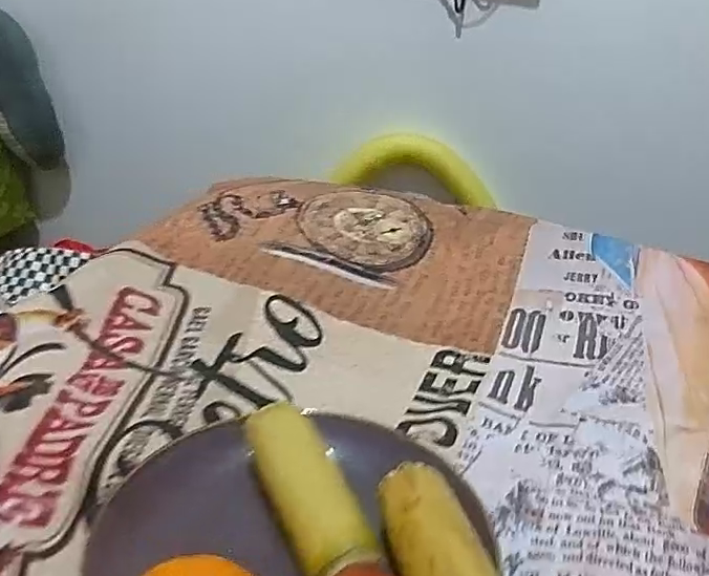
- distance from camera to the point at x=12, y=354 (metres): 0.42
- distance from camera to the point at x=111, y=316 (metres): 0.48
- distance from camera to the point at x=302, y=154 (metres): 1.44
- distance from camera to the point at x=30, y=28 (metres): 1.44
